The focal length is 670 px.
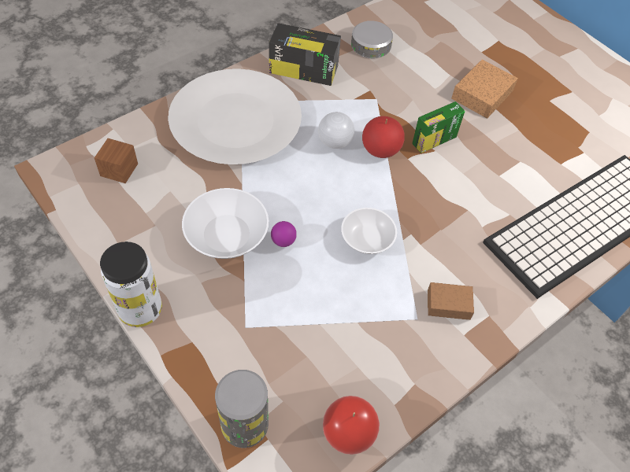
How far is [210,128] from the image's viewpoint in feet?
4.077

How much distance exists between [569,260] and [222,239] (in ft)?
1.886

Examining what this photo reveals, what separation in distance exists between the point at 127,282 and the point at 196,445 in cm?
83.1

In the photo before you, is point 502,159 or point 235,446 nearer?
point 235,446

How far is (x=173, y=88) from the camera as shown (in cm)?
229.2

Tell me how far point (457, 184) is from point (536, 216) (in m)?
0.149

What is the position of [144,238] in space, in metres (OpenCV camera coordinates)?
(-0.282, 0.005, 1.102)

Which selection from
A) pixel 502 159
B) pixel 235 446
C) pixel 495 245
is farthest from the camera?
pixel 502 159

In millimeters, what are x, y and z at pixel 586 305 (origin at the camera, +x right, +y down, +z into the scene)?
(767, 197, 1882)

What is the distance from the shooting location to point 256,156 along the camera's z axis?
3.919ft

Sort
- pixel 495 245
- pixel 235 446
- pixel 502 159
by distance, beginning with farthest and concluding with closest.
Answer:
1. pixel 502 159
2. pixel 495 245
3. pixel 235 446

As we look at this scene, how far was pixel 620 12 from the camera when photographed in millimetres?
1378

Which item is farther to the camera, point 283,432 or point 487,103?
point 487,103

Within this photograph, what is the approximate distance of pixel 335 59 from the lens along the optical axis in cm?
129.4

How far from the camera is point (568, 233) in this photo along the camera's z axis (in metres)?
1.130

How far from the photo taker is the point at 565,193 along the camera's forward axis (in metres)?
1.183

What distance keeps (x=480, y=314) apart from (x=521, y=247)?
14.5cm

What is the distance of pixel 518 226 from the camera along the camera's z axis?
1.136m

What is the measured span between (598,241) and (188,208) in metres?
0.691

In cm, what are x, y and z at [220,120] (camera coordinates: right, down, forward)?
(-17.8, -21.8, 125.5)

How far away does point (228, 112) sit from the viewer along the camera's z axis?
4.164ft

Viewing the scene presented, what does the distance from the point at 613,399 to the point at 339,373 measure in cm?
107.1
